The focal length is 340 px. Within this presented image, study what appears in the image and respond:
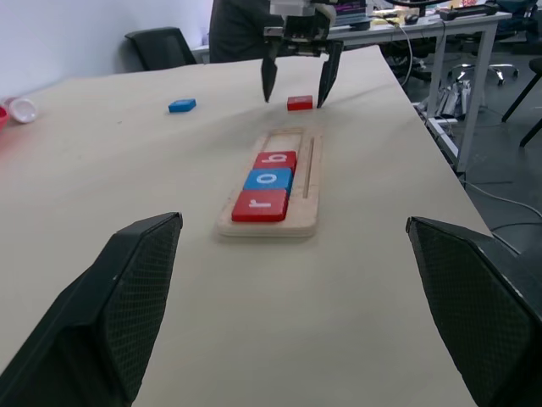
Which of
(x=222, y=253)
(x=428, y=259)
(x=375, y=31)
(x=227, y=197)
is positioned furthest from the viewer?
(x=375, y=31)

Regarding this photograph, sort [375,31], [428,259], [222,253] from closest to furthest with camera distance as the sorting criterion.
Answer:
[428,259] → [222,253] → [375,31]

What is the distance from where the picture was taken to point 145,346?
73 mm

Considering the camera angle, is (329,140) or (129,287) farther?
(329,140)

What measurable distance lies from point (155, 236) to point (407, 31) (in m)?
1.553

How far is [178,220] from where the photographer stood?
0.099 meters

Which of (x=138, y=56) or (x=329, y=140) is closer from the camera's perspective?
(x=329, y=140)

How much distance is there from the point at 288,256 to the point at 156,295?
101mm

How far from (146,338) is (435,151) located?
25.1 centimetres

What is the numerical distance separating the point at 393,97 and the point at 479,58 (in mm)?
1330

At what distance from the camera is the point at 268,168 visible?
240mm

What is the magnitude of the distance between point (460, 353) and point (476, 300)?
1.5cm

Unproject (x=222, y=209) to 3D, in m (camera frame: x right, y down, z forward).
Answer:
(-0.033, 0.002, 0.223)

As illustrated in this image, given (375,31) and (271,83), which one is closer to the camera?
(271,83)

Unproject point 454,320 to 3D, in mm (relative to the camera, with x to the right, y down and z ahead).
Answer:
(42, 27, 76)

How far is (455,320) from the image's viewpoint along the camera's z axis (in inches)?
3.00

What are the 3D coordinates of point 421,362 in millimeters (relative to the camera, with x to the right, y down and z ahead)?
(45, 47, 99)

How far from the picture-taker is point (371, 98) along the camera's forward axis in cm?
37.9

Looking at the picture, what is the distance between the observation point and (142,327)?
7.1cm

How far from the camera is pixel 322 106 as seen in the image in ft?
1.240

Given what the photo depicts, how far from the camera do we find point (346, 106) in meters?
0.367

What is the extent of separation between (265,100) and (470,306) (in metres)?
0.377

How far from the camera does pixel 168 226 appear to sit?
90mm
